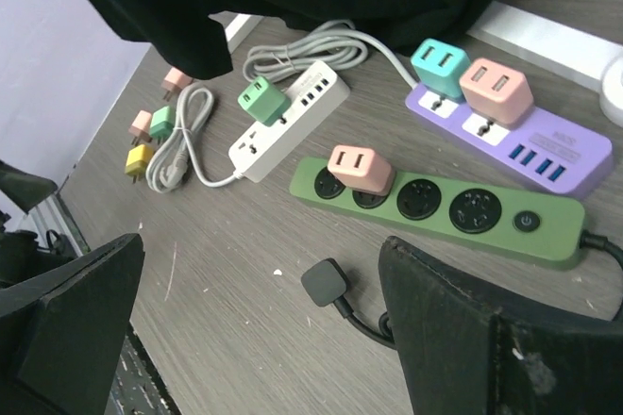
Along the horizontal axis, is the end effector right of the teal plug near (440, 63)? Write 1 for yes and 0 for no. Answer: 0
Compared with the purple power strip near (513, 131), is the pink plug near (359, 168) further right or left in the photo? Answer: left
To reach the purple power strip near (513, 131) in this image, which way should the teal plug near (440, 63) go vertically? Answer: down
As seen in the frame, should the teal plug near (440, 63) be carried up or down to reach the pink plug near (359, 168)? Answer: down
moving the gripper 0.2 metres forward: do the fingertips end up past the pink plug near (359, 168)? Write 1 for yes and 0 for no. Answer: 1
